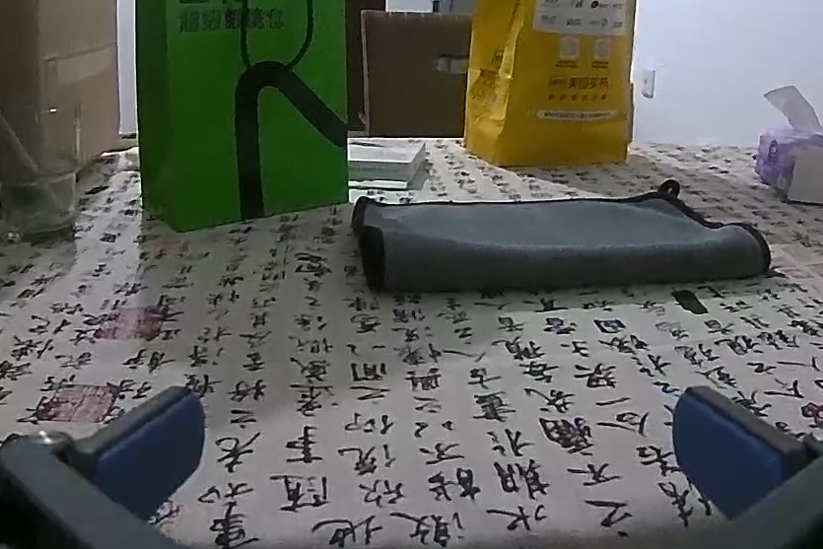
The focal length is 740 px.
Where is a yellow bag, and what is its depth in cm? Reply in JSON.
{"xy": [553, 38], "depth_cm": 78.5}
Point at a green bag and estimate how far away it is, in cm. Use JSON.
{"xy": [241, 57], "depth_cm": 57.0}
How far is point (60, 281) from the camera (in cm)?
45.0
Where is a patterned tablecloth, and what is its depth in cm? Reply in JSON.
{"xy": [445, 403], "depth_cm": 33.5}
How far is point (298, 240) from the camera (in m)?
0.551
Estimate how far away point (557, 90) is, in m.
0.808
